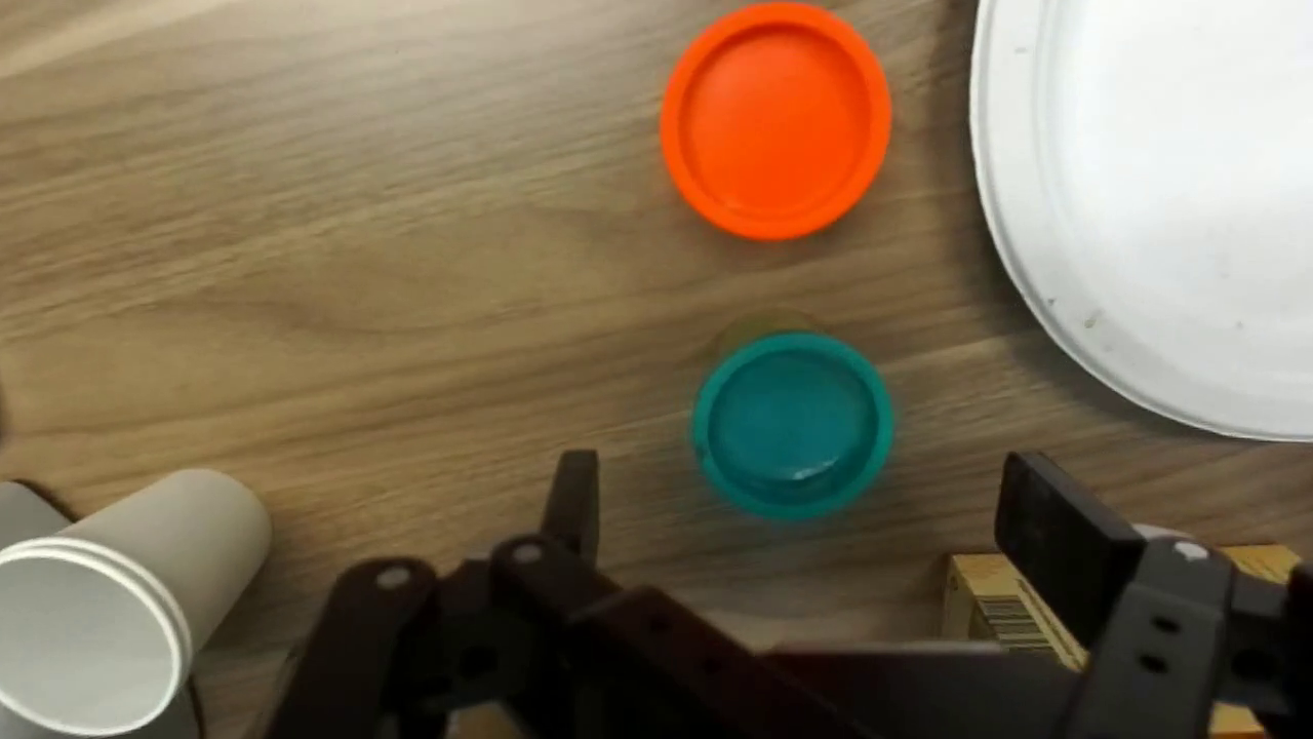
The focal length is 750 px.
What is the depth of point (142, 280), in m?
0.240
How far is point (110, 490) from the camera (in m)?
0.265
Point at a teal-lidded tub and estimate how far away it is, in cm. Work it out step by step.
Pixel: (793, 423)
Opposite edges: (693, 447), (890, 405)
Apparent size = sqrt((890 - 693)**2 + (447 - 405)**2) = 201 px
True size ~ 5.6 cm
Depth = focal length * true size / apparent size = 750 * 5.6 / 201 = 20.9 cm
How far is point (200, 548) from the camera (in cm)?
22.9
